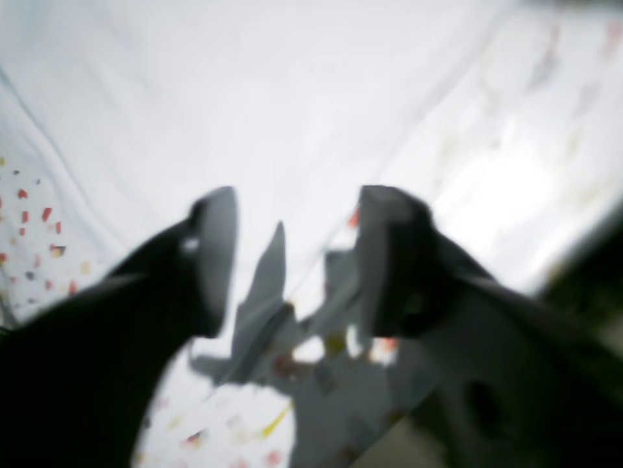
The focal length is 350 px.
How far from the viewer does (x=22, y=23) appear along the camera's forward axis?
0.287 metres

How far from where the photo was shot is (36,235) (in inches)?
11.15

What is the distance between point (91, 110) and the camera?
0.831 ft

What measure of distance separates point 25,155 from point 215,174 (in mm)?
196

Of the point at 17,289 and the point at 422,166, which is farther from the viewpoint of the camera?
the point at 17,289

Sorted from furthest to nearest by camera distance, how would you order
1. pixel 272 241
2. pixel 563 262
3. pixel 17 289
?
pixel 17 289
pixel 272 241
pixel 563 262

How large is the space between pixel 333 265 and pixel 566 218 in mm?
102

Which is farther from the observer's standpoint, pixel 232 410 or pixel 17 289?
pixel 17 289

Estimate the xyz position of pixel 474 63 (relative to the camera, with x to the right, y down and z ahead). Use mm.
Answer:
(70, -73, 153)

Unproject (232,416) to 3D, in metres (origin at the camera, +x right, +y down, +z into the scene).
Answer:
(-0.047, 0.109, 0.208)

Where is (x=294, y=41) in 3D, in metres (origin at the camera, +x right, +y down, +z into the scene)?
(-0.009, -0.103, 0.189)

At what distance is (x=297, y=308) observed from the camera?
0.191m

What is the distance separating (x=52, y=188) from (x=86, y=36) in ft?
0.384

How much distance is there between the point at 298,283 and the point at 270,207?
45 mm

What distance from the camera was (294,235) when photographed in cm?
19.2

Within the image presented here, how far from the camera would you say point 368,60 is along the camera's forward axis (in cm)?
17.4

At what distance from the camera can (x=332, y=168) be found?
18.1 centimetres

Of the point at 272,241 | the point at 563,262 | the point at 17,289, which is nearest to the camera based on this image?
the point at 563,262

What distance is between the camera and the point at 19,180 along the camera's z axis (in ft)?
0.952

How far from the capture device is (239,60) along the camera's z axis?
0.203 metres

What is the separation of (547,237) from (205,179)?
0.178m

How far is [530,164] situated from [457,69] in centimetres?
5.2

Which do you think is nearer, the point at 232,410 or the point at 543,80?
the point at 543,80
